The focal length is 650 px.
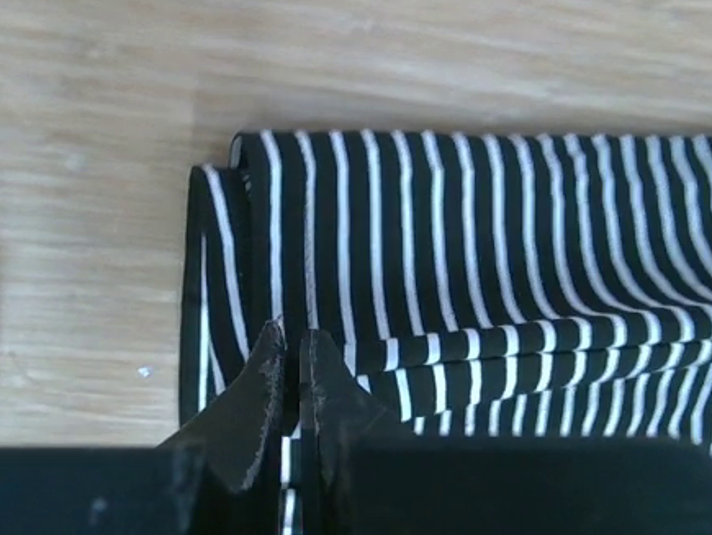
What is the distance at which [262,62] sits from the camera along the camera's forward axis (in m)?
0.194

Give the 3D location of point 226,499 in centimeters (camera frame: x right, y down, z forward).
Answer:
(-0.9, 1.6, 4.3)

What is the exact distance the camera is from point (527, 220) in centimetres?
21.9

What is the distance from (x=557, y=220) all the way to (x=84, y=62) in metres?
0.159

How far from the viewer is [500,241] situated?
218 mm

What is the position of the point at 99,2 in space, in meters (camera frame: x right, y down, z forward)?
(-0.074, -0.077, 0.180)

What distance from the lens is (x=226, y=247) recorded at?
196 millimetres

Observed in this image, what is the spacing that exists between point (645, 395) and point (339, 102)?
0.156m

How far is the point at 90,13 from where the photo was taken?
18.0cm

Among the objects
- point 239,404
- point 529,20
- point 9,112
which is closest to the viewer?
point 239,404

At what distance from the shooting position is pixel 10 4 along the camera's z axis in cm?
17.5

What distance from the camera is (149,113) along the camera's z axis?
0.625ft

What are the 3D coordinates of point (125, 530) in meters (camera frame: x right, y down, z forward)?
(-0.011, 0.013, 0.031)

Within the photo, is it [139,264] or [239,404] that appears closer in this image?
[239,404]

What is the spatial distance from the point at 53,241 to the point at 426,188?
0.119 metres

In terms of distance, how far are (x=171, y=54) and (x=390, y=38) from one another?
67 mm

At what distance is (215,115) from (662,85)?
15.1 centimetres

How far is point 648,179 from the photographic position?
22.7 cm

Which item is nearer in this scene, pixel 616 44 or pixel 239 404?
pixel 239 404

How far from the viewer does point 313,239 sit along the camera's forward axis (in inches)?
7.87

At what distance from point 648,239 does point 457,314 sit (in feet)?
0.245

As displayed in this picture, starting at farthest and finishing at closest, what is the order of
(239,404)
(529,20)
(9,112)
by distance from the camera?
1. (529,20)
2. (9,112)
3. (239,404)

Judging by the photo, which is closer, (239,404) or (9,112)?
(239,404)
